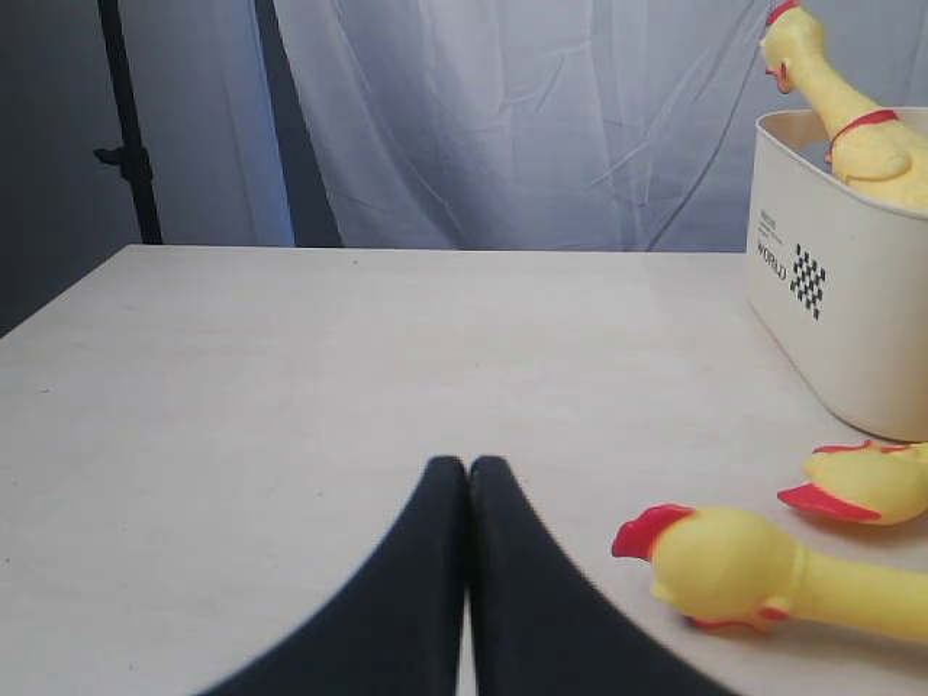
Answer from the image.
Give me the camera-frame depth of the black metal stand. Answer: It's roughly 0.775 m from the lens.
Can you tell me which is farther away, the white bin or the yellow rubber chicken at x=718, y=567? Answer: Farther: the white bin
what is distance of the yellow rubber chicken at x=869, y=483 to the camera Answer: The depth is 0.348 m.
